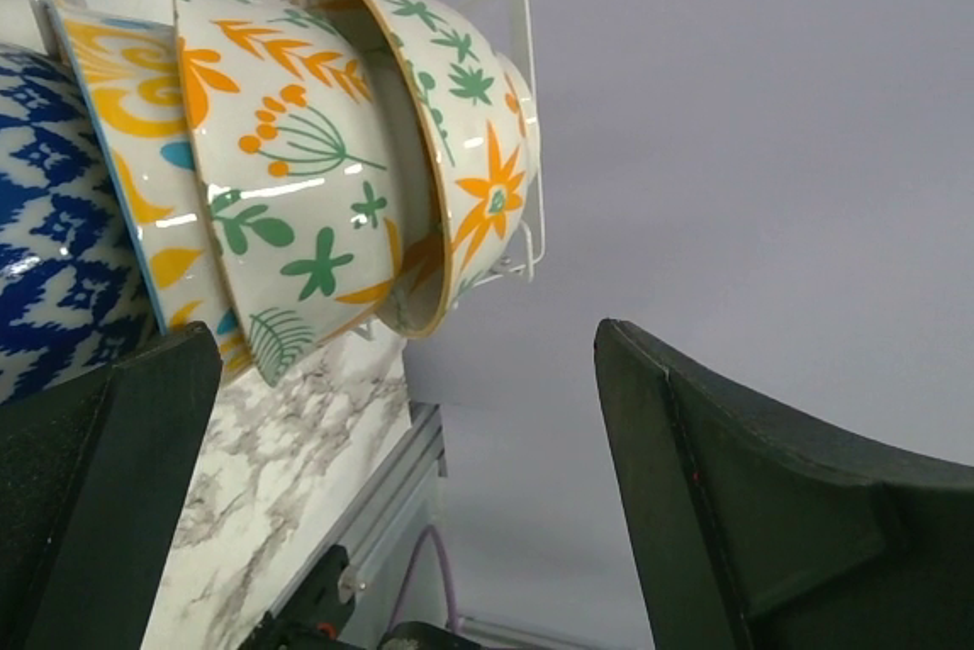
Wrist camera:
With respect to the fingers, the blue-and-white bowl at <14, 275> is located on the left.
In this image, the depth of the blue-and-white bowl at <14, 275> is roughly 5.0 inches.
